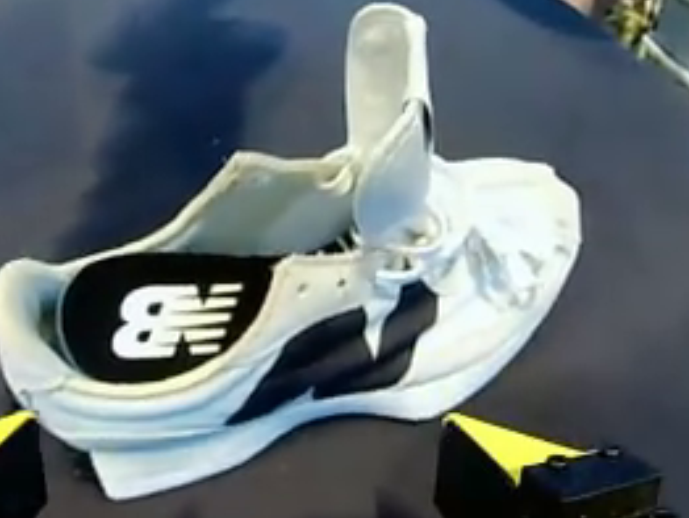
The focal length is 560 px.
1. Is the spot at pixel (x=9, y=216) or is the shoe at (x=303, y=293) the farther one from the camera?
The spot at pixel (x=9, y=216).
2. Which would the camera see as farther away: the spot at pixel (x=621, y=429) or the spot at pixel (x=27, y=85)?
The spot at pixel (x=27, y=85).
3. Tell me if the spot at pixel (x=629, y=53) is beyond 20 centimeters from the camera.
Yep.
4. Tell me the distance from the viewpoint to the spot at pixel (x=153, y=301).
21.1 centimeters.
